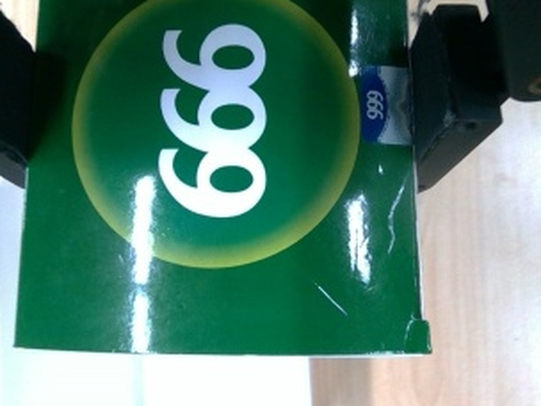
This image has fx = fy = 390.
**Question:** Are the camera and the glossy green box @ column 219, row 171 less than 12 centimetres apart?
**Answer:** Yep

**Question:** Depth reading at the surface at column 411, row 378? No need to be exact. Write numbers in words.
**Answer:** Thirty centimetres

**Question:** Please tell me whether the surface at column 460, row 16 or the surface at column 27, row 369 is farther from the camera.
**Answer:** The surface at column 27, row 369

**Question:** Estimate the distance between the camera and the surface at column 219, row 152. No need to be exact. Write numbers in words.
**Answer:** Eight centimetres

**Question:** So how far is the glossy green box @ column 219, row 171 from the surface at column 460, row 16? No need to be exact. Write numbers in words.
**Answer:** Five centimetres

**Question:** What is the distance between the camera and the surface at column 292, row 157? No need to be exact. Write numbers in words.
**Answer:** Eight centimetres

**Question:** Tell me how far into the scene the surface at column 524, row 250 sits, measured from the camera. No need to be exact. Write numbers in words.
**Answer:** Twenty-eight centimetres

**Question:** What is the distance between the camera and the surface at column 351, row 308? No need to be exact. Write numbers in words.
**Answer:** Seven centimetres

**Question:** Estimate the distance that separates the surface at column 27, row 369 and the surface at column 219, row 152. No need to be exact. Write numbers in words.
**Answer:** Thirty-nine centimetres

